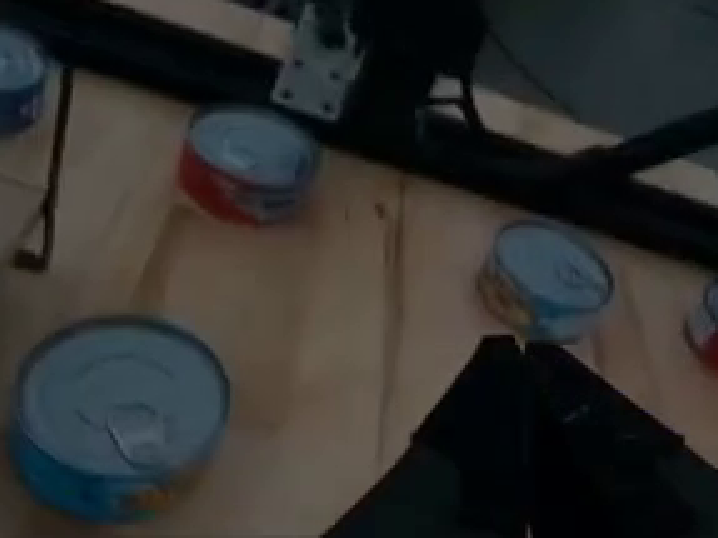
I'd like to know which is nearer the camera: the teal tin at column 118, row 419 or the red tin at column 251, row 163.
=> the teal tin
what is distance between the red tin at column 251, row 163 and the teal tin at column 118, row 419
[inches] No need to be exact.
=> 8 in
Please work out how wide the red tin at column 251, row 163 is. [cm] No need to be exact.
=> 8 cm
